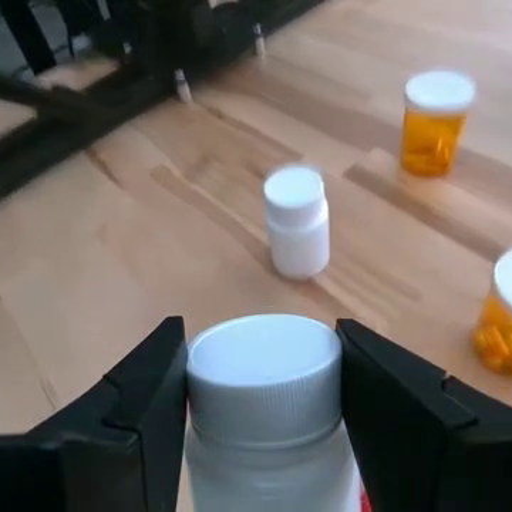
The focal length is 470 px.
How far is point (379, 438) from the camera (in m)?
0.079
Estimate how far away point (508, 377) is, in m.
0.254
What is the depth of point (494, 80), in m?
0.411
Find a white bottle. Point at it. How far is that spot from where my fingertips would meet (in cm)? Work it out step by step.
Where the fingertips would meet: pixel (269, 335), depth ≈ 10.9 cm
White bottle: pixel (293, 185), depth ≈ 27.9 cm
Ahead = object depth - fingertip depth = 27.9 - 10.9 = 17.0 cm
Right of the fingertips ≈ 3.1 cm
Down from the fingertips ≈ -6.1 cm
Distance = √(ahead² + right² + down²) = √(17.0² + 3.1² + (-6.1)²) = 18.3 cm
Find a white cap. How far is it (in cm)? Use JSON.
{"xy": [265, 357], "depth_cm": 9.3}
